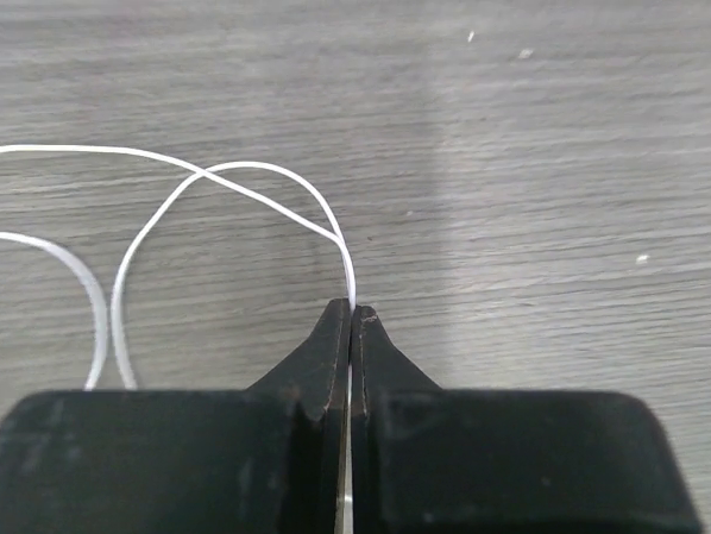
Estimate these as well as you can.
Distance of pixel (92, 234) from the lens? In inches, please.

6.8 inches

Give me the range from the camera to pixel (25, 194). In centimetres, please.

17.1 centimetres

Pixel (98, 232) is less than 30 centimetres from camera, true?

Yes

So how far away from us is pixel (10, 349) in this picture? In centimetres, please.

17.2 centimetres

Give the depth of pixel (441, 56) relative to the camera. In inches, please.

6.8 inches

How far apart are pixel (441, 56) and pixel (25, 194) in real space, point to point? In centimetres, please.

16.3 centimetres

